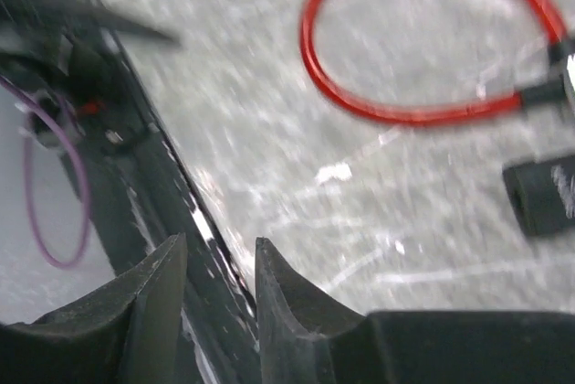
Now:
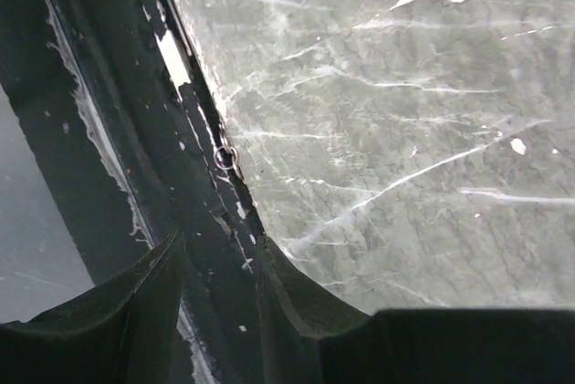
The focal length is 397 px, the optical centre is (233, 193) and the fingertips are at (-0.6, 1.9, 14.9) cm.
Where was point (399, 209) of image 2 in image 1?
[343, 295]
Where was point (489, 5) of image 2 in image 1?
[362, 179]
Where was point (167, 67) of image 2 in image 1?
[198, 228]
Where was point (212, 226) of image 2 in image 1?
[232, 322]
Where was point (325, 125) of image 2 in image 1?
[291, 251]
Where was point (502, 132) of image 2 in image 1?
[388, 241]
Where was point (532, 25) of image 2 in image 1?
[386, 185]
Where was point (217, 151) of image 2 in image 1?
[231, 275]
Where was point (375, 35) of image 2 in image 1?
[309, 200]
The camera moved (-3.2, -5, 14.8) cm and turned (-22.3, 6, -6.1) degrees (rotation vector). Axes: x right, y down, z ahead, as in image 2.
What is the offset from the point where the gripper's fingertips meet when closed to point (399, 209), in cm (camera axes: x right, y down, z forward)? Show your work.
Same point in image 1: (343, 295)
Lens distortion: small
Without the rotation = (343, 295) rotated by (22.3, -6, 6.1) degrees = (294, 146)
Disparity in x = 294 - 399 = -105 px
Pixels from centre = 294 - 233 = 61 px
Depth = (focal length · move right - pixels from centre · move ahead) / disparity = (397 · (-3.2) - 61 · 14.8) / (-105) = (-1270.4 - 902.8) / (-105) = -2173.2 / (-105) = 20.7 cm
Right of the camera = (x - centre x) · depth / focal length = (399 - 233) · 20.7 / 397 = 8.7 cm
Down from the camera = (y - centre y) · depth / focal length = (209 - 193) · 20.7 / 397 = 0.8 cm
Offset = (right, down, depth) - fingertips = (8.7, 0.8, 20.7) - (-0.6, 1.9, 14.9) = (9.3, -1.1, 5.8) cm
Would closing now pinch that exact spot? no
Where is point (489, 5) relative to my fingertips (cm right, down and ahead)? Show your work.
Same point in image 1: (362, 179)
Lens distortion: small
Without the rotation = (362, 179) rotated by (22.3, -6, 6.1) degrees = (336, 30)
Disparity in x = 336 - 489 = -153 px
Pixels from centre = 336 - 233 = 103 px
Depth = (focal length · move right - pixels from centre · move ahead) / disparity = (397 · (-3.2) - 103 · 14.8) / (-153) = (-1270.4 - 1524.4) / (-153) = -2794.8 / (-153) = 18.3 cm
Right of the camera ≈ 12.0 cm
Down from the camera ≈ -8.7 cm
Offset = (right, down, depth) - fingertips = (12.0, -8.7, 18.3) - (-0.6, 1.9, 14.9) = (12.6, -10.6, 3.4) cm
Would closing now pinch that exact spot? no
